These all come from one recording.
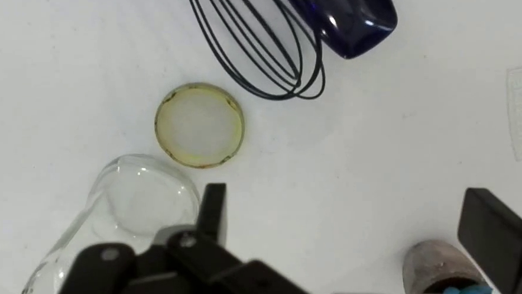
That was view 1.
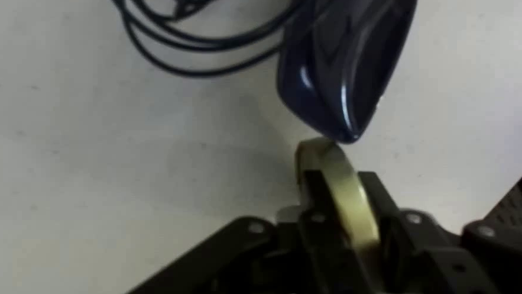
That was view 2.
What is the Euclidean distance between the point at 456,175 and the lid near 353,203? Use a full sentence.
From the point at 456,175 to the lid near 353,203 it is 11.1 centimetres.
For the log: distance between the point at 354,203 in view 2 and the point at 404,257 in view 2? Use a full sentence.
The point at 354,203 in view 2 and the point at 404,257 in view 2 sit about 2.2 centimetres from each other.
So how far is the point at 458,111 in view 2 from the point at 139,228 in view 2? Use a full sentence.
The real-world distance between the point at 458,111 in view 2 and the point at 139,228 in view 2 is approximately 15.4 centimetres.
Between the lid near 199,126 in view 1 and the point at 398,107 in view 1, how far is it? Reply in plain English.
Straight-line distance, the point at 398,107 in view 1 to the lid near 199,126 in view 1: 15.0 centimetres.
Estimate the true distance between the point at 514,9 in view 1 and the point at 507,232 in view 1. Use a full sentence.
As the crow flies, the point at 514,9 in view 1 to the point at 507,232 in view 1 is 22.1 centimetres.
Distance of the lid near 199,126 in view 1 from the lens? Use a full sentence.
Along the camera's viewing axis, the lid near 199,126 in view 1 is 33.2 centimetres out.
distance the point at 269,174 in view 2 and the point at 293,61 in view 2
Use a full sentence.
Between the point at 269,174 in view 2 and the point at 293,61 in view 2, the distance is 6.0 centimetres.
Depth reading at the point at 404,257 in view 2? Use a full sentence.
The distance from the camera to the point at 404,257 in view 2 is 12.1 centimetres.
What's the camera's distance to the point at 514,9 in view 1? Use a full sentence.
The depth at the point at 514,9 in view 1 is 28.9 centimetres.
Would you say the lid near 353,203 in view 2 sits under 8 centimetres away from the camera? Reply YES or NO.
NO
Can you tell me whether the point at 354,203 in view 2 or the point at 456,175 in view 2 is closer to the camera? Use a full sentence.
Of the point at 354,203 in view 2 and the point at 456,175 in view 2, nearest the camera position is the point at 354,203 in view 2.
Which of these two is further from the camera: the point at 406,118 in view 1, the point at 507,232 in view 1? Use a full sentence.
Measured from the camera, the farther of the point at 406,118 in view 1 and the point at 507,232 in view 1 is the point at 406,118 in view 1.
